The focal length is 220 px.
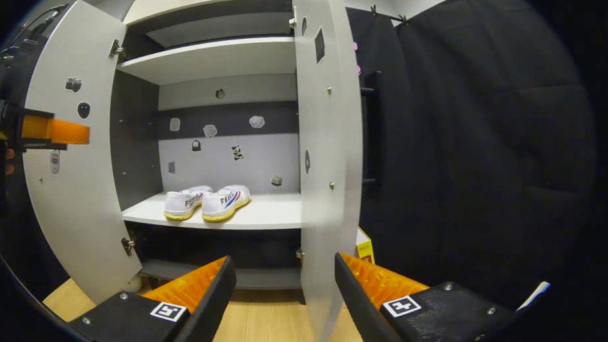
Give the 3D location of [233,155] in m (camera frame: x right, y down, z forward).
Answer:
(-0.242, -0.058, 0.696)

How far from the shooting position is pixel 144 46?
1.344 feet

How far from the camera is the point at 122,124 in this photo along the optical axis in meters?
0.409

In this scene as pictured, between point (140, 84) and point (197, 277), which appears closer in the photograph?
point (197, 277)

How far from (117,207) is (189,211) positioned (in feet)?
0.690

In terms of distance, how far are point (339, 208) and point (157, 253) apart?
0.672 m

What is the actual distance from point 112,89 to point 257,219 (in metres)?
0.549

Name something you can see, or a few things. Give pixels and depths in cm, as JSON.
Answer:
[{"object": "yellow box", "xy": [363, 244], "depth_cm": 48.5}]

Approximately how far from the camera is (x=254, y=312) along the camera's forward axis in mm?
466

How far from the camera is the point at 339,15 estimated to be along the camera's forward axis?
0.129 metres

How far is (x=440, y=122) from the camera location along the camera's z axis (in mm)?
846

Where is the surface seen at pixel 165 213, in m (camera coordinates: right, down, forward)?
(-0.324, 0.122, 0.413)

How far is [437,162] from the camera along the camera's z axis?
88.5cm

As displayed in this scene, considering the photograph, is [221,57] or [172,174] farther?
[172,174]

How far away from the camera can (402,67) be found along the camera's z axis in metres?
0.849

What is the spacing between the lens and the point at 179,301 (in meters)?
0.079

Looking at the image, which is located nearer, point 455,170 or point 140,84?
point 140,84

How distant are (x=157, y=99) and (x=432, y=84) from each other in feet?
4.070
